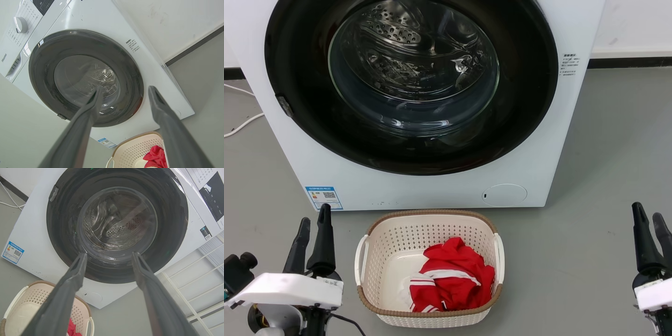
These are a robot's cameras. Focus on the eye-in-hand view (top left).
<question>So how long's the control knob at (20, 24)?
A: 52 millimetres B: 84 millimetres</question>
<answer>A</answer>
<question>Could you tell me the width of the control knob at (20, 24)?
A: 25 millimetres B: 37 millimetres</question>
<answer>B</answer>
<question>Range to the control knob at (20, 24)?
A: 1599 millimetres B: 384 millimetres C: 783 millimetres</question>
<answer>B</answer>
